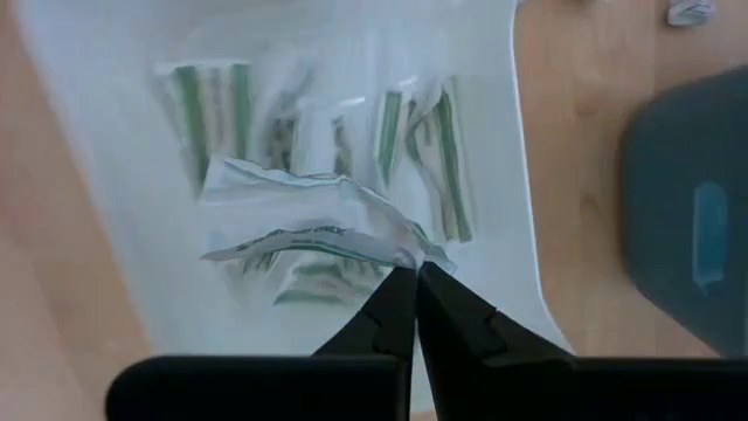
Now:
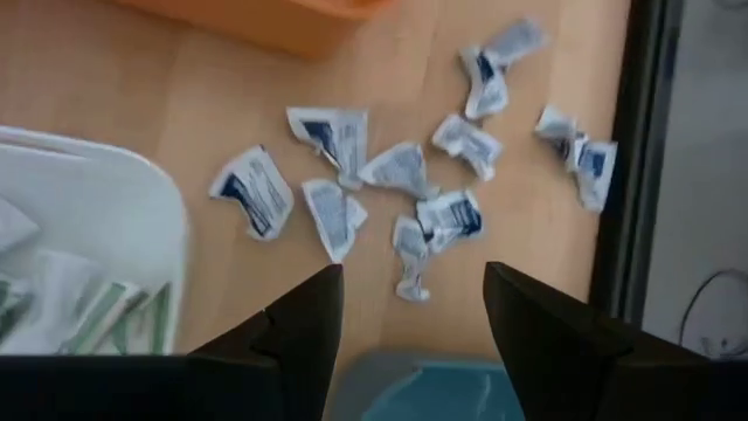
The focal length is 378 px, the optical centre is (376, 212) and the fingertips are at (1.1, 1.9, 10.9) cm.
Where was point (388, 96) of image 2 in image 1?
out of view
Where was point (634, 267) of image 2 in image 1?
out of view
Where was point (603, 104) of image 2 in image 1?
out of view
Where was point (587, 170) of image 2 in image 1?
out of view
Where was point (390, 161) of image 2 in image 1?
out of view
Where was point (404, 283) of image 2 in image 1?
[678, 7]
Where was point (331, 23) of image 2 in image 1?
out of view
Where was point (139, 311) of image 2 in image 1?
[423, 118]
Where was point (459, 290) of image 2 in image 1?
out of view
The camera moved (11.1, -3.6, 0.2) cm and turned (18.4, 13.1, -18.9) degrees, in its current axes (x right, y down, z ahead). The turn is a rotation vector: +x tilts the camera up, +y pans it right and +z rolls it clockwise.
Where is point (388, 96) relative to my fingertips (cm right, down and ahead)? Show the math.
Match in image 1: out of view, so can't triangulate
Depth by eye ≈ 23.2 cm
Right of the camera = (x − centre x) × depth / focal length = (388 − 376) × 23.2 / 378 = 0.7 cm
Down from the camera = (y − centre y) × depth / focal length = (96 − 212) × 23.2 / 378 = -7.1 cm
From the fingertips = (right, down, depth) − fingertips = (0.7, -7.1, 23.2) − (1.1, 1.9, 10.9) = (-0.4, -9.0, 12.3) cm
Between the fingers? no
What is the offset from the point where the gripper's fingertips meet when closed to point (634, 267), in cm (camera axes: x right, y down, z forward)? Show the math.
Match in image 1: out of view, so can't triangulate
Depth by eye ≈ 26.3 cm
Right of the camera ≈ 18.1 cm
Down from the camera ≈ 3.9 cm
From the fingertips = (right, down, depth) − fingertips = (18.1, 3.9, 26.3) − (1.1, 1.9, 10.9) = (17.0, 2.0, 15.4) cm
Between the fingers? no
